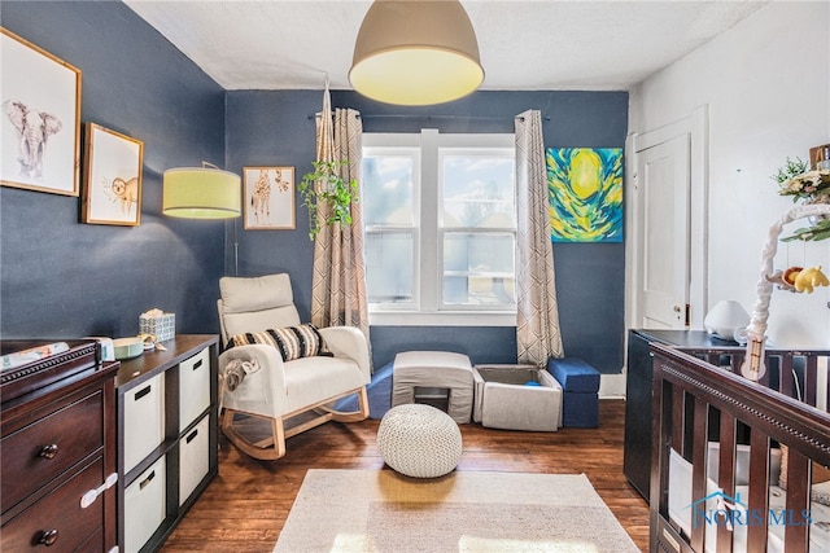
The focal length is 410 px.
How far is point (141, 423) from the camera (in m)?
1.583
